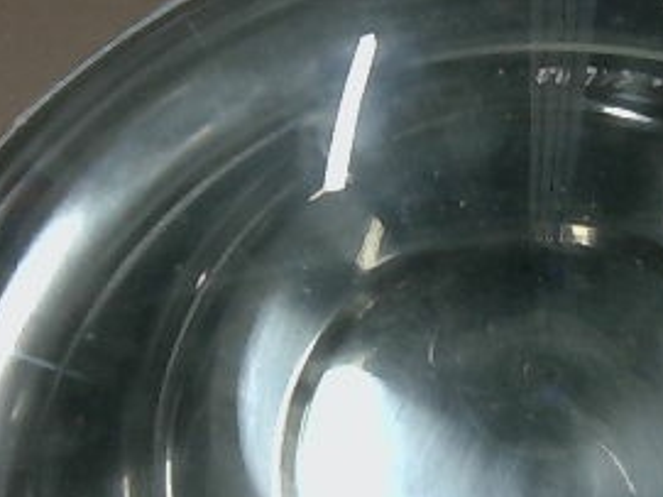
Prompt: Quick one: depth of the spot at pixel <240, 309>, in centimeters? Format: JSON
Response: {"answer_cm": 26.8}

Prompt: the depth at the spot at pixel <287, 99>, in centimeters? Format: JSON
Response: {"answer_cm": 20.7}

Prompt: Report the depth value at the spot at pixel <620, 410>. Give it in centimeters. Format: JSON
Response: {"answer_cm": 27.3}

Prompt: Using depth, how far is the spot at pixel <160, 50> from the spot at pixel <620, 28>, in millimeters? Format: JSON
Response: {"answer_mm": 80}

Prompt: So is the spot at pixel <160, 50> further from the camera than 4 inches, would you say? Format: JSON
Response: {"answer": true}

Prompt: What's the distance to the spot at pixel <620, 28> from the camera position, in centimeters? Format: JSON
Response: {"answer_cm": 20.1}

